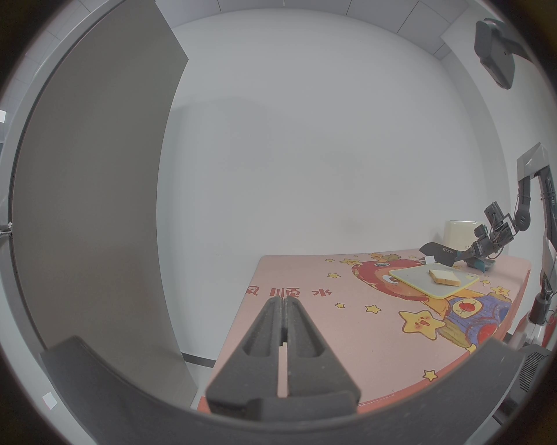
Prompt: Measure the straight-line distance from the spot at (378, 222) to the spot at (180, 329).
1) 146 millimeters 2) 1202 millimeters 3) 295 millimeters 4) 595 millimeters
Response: 2

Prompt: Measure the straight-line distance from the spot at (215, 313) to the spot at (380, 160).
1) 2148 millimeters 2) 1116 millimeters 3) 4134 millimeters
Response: 2

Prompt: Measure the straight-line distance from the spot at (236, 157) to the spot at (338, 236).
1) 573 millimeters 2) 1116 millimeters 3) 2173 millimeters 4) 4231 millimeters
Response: 1

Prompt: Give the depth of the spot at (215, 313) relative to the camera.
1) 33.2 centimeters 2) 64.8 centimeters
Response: 2

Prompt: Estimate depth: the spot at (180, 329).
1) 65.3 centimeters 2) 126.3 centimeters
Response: 1

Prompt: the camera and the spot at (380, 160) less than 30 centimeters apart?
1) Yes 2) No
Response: 2

